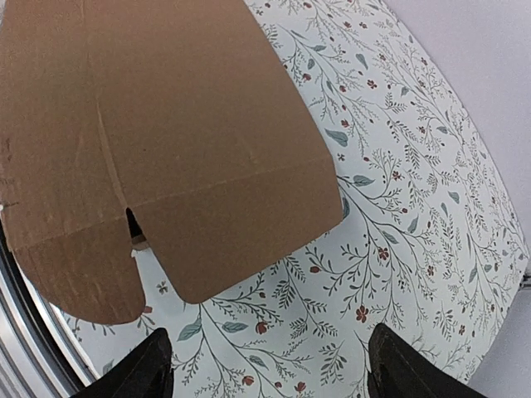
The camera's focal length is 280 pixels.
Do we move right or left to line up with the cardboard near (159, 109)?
Left.
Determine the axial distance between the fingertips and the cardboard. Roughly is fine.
10 cm.
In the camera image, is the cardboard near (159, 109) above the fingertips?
Yes.
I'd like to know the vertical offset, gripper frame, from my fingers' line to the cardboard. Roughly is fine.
7 cm up.
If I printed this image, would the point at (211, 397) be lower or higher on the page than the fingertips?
Lower.
